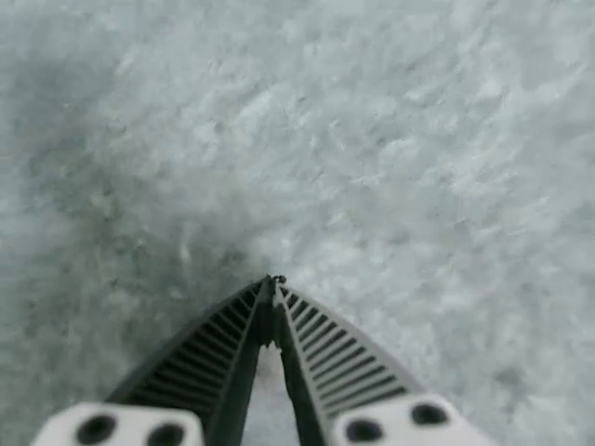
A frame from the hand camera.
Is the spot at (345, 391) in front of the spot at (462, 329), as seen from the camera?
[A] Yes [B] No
[A]
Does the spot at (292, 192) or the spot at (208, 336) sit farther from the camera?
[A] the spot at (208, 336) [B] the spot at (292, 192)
[B]
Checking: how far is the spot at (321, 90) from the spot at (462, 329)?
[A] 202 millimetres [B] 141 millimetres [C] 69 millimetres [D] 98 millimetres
[D]
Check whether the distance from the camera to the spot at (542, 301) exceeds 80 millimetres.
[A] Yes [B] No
[A]
